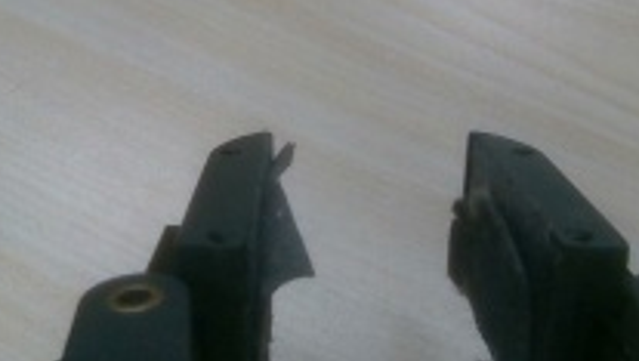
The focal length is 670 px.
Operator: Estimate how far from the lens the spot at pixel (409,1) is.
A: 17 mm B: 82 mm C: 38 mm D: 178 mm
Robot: D
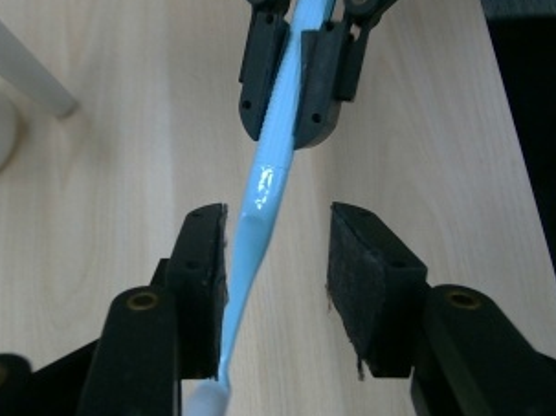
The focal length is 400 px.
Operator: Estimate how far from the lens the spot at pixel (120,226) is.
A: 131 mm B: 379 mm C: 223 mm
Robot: C
